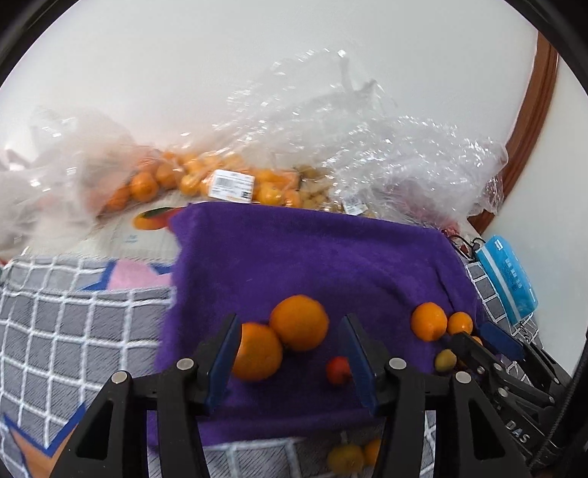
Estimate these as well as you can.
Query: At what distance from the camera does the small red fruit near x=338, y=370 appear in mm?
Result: 148
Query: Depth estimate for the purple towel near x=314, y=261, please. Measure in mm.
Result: 246
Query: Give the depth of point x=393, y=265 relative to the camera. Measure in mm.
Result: 274
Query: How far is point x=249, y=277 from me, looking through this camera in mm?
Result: 211
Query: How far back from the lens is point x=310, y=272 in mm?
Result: 235
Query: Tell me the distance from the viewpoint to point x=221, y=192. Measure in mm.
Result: 275
